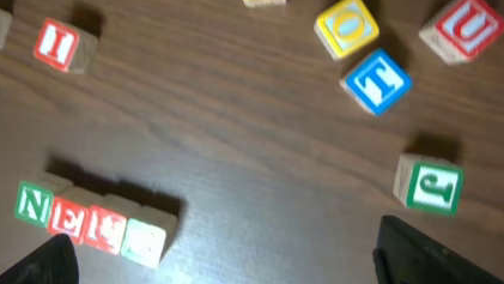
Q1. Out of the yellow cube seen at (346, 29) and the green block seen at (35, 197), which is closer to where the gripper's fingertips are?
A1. The yellow cube.

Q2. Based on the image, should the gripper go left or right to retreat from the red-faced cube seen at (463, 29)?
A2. Left.

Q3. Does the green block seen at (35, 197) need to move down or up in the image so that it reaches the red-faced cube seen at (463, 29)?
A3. Up.

